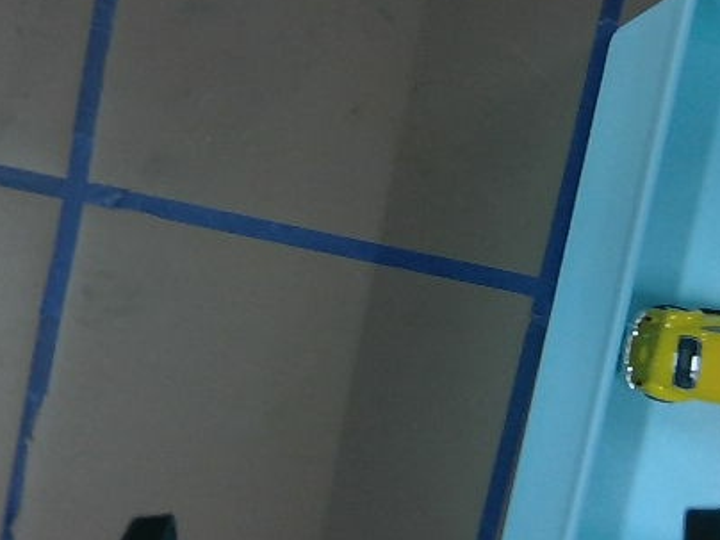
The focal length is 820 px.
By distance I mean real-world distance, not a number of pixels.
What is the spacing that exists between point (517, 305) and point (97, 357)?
214 millimetres

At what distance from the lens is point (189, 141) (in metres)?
0.400

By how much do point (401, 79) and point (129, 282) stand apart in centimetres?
16.8

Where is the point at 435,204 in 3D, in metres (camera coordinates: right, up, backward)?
(0.038, 0.033, -0.413)

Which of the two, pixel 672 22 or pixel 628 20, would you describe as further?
pixel 628 20

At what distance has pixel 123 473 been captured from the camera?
0.427 meters

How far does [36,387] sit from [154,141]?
0.137 metres

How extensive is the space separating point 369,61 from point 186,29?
0.294 feet

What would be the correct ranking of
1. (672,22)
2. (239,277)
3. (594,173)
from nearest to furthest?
(672,22) → (594,173) → (239,277)

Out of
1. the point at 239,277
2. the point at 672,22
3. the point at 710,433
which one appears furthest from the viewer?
the point at 710,433

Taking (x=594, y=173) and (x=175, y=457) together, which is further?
(x=175, y=457)

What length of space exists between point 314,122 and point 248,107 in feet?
0.108

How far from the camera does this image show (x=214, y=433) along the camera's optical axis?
0.427 meters

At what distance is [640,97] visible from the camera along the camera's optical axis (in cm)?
34.0

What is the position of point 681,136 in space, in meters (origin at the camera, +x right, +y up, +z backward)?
(0.163, 0.068, -0.412)

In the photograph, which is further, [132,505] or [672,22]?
[132,505]

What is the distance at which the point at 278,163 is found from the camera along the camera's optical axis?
0.405 metres

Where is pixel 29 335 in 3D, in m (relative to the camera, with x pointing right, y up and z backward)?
(-0.163, -0.032, -0.412)

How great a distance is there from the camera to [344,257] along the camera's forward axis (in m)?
0.415

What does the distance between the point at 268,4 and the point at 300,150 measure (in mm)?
72

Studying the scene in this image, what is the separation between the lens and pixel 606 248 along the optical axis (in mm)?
349

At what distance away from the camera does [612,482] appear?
442 mm

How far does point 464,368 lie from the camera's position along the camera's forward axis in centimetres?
42.9
